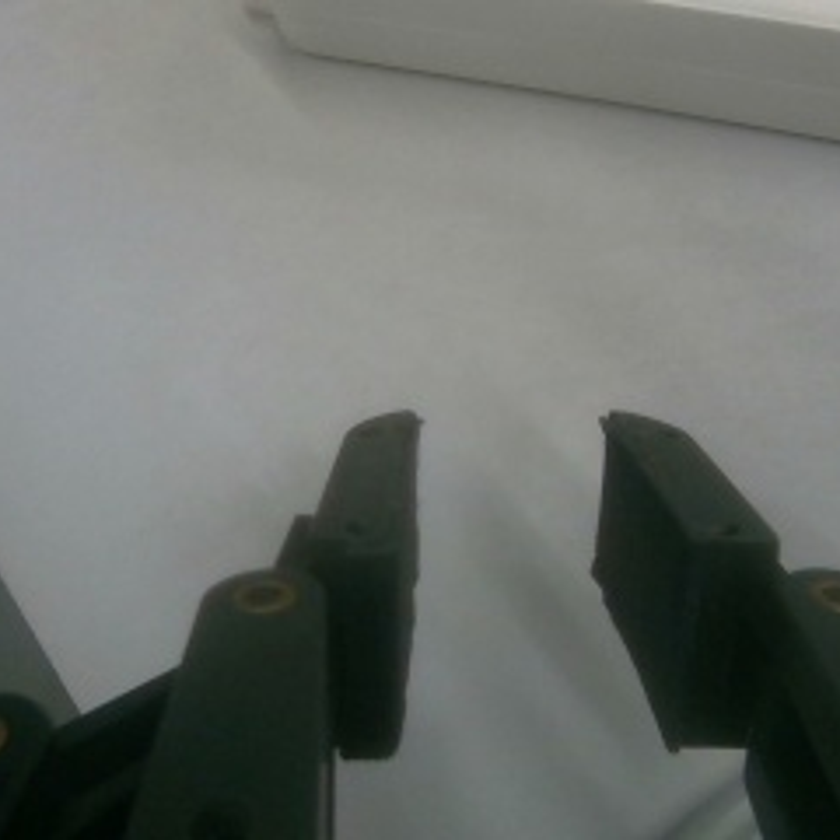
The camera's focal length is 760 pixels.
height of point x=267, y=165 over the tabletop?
0.0 centimetres.
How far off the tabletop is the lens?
13.9 centimetres.
